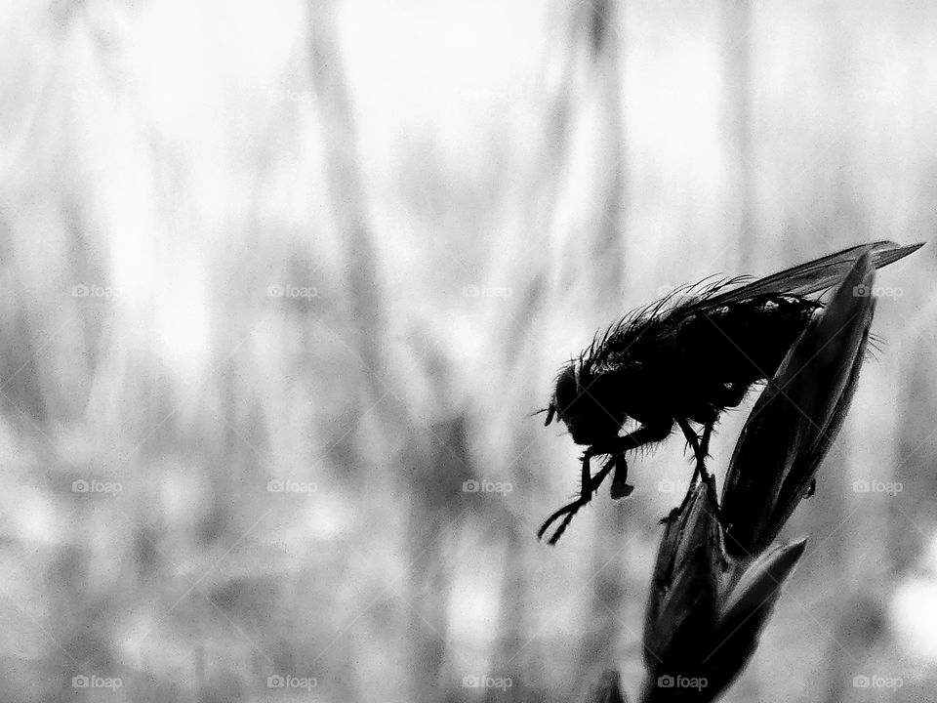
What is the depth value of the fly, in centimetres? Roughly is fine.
3 cm

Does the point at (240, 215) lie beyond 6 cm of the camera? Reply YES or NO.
NO

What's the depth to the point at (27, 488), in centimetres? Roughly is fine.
4 cm

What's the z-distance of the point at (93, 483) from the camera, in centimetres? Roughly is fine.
4 cm

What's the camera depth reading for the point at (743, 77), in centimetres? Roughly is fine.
4 cm

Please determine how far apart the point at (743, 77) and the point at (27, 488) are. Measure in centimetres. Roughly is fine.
3 cm

